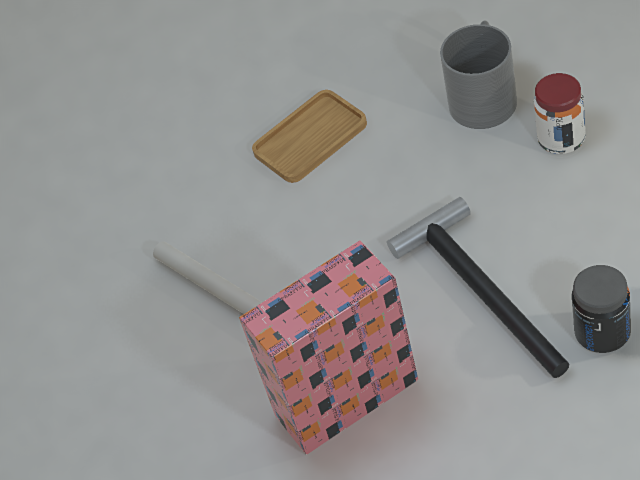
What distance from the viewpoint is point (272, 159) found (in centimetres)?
210.0

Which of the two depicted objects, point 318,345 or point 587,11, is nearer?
point 318,345

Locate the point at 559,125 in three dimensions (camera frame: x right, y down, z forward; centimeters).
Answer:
(30.2, -14.4, 197.3)

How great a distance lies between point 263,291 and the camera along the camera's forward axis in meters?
1.969

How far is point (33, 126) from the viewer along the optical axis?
7.289 ft

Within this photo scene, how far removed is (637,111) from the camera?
2.046 m

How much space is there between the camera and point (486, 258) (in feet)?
6.368

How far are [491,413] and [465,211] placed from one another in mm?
288

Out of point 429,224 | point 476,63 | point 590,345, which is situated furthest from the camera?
point 476,63

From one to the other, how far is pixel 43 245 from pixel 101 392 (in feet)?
0.861

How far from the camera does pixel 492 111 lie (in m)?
2.049

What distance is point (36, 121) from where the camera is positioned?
2.227 meters

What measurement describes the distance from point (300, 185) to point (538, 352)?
0.426 metres

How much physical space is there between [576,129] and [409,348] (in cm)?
39.7

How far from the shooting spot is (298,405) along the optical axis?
1.738 meters

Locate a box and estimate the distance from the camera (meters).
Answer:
[331,346], 1.703 meters

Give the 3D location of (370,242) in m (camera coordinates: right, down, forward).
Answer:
(0.064, 0.003, 1.988)

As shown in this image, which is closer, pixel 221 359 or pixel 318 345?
pixel 318 345
